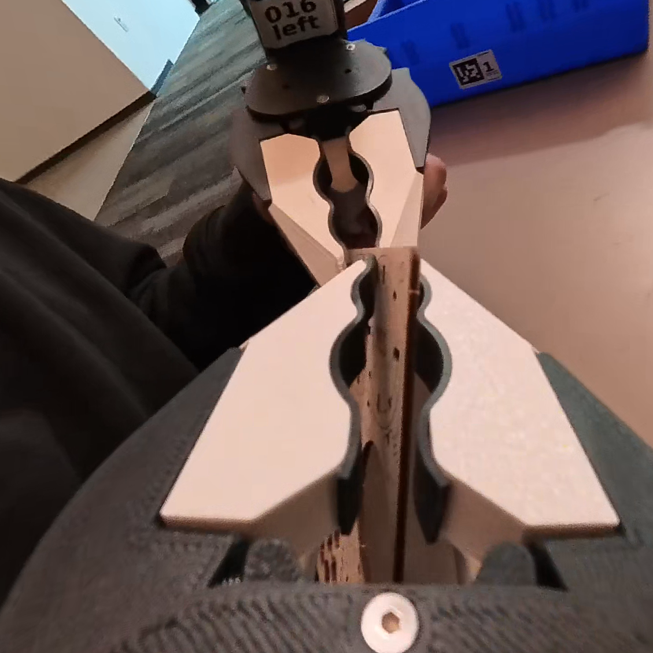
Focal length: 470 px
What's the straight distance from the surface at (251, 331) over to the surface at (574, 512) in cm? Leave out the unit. 35
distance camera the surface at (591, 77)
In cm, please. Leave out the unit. 34
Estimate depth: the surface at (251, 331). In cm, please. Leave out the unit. 40
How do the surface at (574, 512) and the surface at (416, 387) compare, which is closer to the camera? surface at (574, 512)
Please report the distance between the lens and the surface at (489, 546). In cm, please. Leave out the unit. 7
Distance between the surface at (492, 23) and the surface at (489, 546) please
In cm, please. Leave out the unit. 40
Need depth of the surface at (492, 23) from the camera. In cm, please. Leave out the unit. 34
